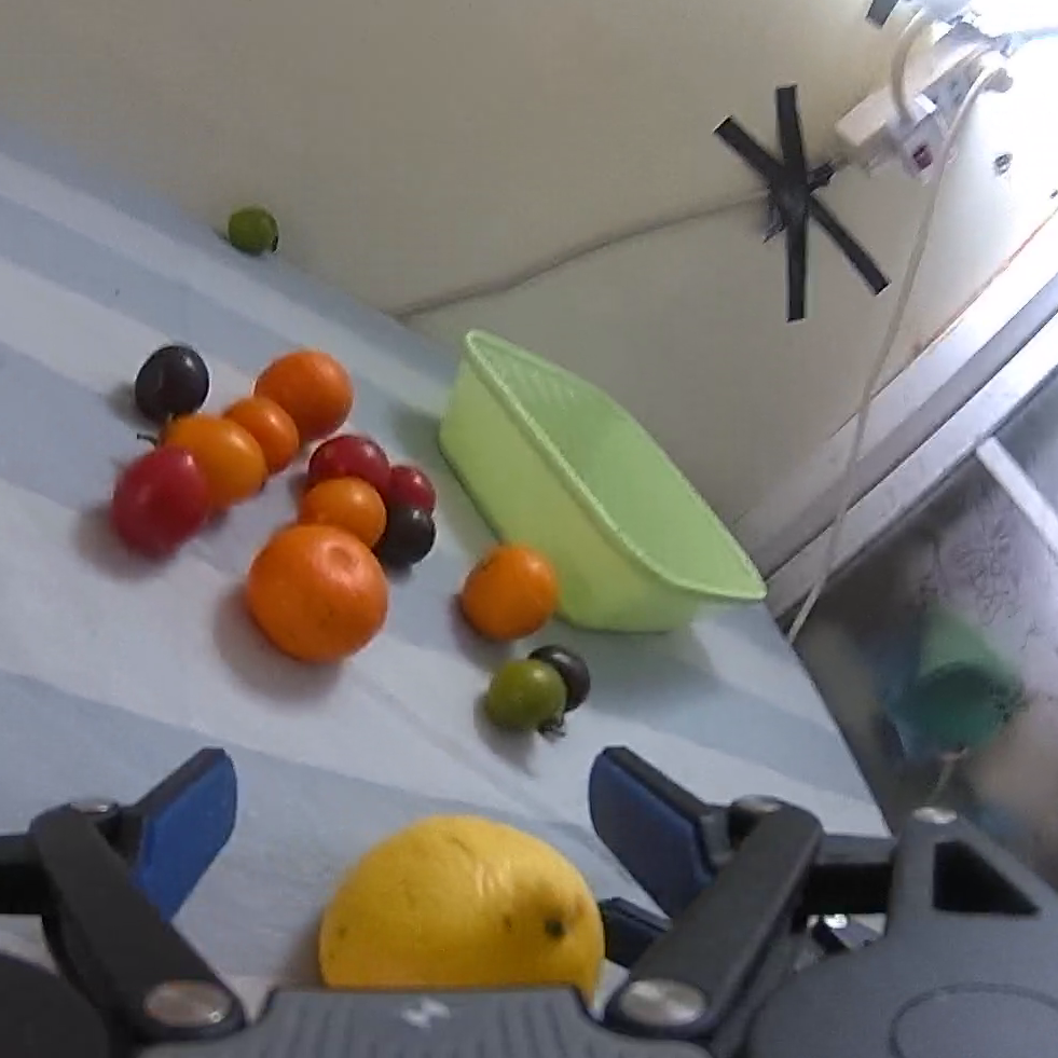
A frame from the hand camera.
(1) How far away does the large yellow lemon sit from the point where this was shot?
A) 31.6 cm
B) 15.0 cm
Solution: B) 15.0 cm
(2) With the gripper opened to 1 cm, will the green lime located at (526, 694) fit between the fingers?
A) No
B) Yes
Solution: A) No
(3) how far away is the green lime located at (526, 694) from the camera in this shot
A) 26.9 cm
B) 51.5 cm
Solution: A) 26.9 cm
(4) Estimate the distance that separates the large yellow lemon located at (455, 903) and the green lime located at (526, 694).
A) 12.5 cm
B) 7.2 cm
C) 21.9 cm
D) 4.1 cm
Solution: A) 12.5 cm
